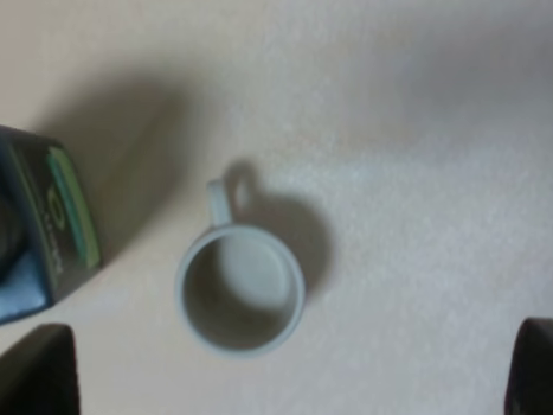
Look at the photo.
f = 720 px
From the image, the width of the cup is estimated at 2 inches.
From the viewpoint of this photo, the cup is 13 inches away.
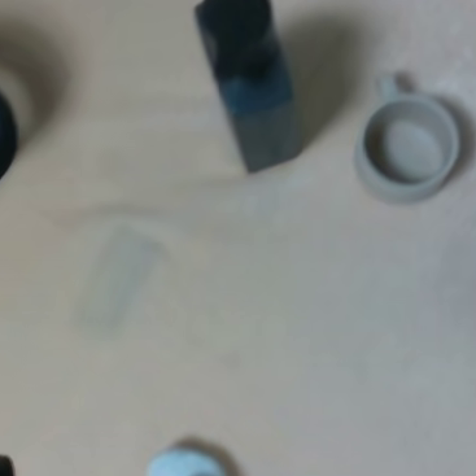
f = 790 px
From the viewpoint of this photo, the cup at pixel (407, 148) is 18 inches away.
